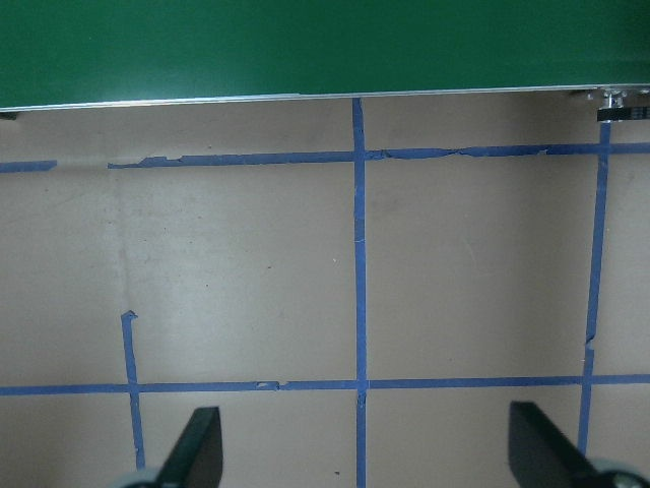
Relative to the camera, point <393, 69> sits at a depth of 37.8 centimeters.
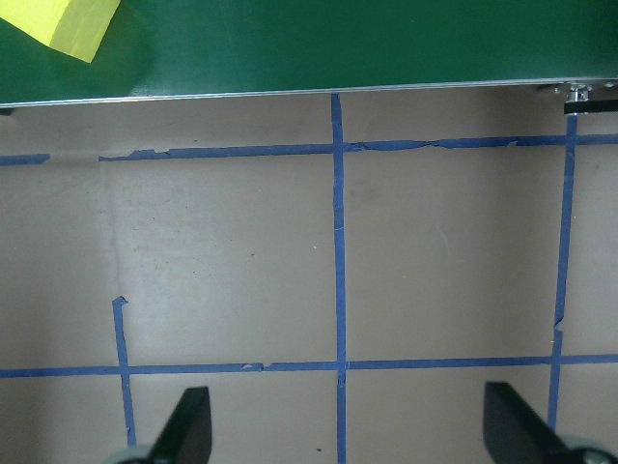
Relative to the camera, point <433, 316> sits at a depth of 49.5 centimeters.
